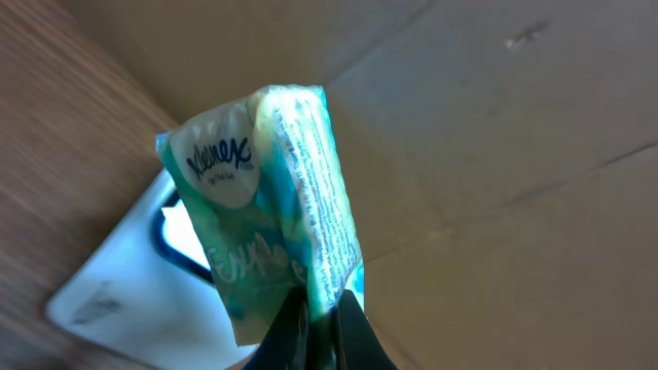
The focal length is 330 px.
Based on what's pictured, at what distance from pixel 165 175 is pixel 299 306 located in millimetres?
103

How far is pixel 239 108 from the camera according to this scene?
8.0 cm

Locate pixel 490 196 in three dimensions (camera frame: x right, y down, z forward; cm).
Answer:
(11.5, 0.9, 23.2)

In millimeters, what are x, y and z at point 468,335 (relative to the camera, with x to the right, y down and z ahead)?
(136, 146, 317)

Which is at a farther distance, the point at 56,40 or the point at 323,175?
the point at 56,40

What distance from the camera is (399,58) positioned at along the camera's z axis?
0.199 m

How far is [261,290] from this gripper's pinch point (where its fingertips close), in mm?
19

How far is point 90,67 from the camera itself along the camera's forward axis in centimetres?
22.7

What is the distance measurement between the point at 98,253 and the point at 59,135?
0.105m

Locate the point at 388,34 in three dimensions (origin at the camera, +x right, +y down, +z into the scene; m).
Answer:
(0.036, -0.087, 0.194)

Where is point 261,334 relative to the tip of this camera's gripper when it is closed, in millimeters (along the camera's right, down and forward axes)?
(-20, 12, 8)

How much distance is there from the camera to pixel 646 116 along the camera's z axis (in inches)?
7.17

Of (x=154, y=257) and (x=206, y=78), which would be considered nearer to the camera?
(x=154, y=257)

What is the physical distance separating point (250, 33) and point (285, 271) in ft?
0.581

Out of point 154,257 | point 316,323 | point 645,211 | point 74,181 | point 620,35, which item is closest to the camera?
point 316,323

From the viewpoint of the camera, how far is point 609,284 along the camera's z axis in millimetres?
246

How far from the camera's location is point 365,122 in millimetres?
227

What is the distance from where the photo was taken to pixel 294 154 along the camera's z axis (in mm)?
79

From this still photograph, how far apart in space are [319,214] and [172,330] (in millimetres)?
113

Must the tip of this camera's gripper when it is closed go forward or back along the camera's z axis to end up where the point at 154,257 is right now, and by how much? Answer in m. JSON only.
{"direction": "forward", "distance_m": 0.044}

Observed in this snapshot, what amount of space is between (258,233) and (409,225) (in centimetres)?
19.4

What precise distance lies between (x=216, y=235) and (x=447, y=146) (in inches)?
6.72

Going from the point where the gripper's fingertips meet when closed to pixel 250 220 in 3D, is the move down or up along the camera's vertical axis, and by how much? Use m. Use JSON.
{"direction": "up", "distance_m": 0.025}

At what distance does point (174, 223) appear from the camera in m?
0.146

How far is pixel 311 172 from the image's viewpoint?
0.275ft

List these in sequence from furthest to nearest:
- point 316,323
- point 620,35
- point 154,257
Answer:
point 620,35
point 154,257
point 316,323

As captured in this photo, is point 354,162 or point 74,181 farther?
point 354,162
